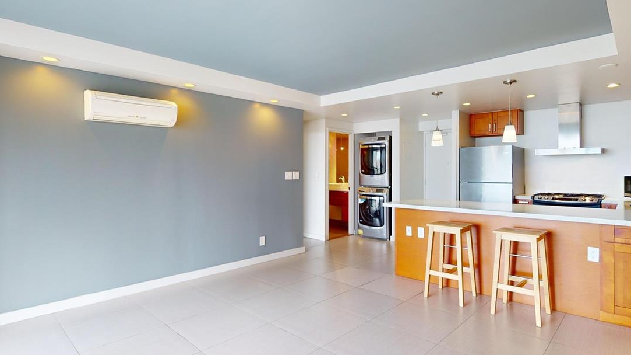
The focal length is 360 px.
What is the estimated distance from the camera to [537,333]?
103 inches

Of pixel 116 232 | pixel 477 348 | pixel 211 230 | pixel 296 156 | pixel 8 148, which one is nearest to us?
pixel 477 348

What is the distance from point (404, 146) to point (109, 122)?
4.41m

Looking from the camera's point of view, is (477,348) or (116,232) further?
(116,232)

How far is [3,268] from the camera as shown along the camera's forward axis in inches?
116

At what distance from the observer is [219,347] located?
8.18 feet

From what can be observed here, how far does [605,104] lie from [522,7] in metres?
3.46

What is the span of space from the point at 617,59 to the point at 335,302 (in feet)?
10.4

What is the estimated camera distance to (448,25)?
8.73 ft

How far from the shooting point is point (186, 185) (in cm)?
403

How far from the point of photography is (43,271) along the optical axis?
3.13 meters

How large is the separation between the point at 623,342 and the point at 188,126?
4.28 metres

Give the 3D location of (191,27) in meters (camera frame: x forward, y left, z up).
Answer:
(2.79, 0.96, 1.17)

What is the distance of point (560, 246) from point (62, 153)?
445cm

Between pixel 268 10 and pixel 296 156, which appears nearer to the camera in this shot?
pixel 268 10

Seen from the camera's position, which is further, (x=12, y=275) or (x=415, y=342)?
(x=12, y=275)

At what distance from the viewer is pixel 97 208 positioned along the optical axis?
3.41 m

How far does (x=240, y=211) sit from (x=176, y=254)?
35.6 inches

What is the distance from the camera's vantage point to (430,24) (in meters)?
2.64

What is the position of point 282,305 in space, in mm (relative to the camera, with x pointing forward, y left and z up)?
(3245, 287, -1137)

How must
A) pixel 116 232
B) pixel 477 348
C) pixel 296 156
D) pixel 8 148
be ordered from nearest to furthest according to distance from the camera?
pixel 477 348
pixel 8 148
pixel 116 232
pixel 296 156

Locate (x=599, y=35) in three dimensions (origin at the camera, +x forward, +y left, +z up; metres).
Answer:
(2.81, -2.33, 1.16)

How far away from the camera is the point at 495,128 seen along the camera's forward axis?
529 cm
